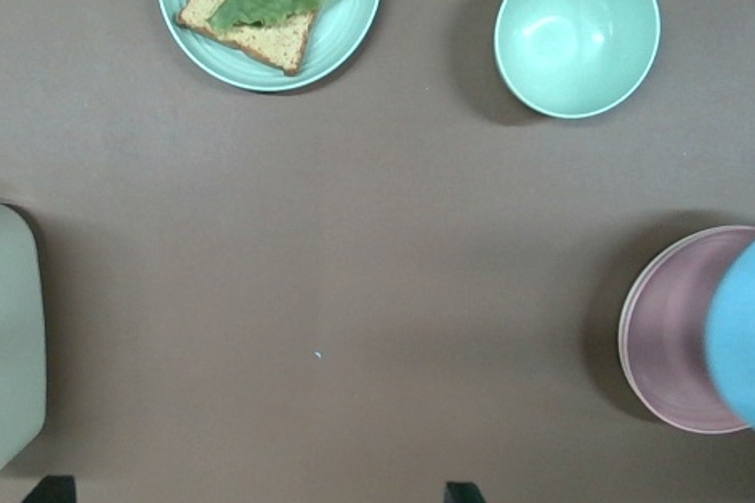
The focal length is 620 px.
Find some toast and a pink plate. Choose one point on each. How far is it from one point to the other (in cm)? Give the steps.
Toast: pixel (279, 45), depth: about 54.6 cm
Pink plate: pixel (670, 293), depth: about 57.6 cm
Offset across the image: about 42.6 cm
Depth offset = 57.6 - 54.6 = 3.0 cm
Total distance = sqrt(offset across the image^2 + depth offset^2) = sqrt(42.6^2 + 3.0^2) = 42.7 cm
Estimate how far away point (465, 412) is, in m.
0.621
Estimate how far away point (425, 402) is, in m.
0.621
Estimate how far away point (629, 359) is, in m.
0.569
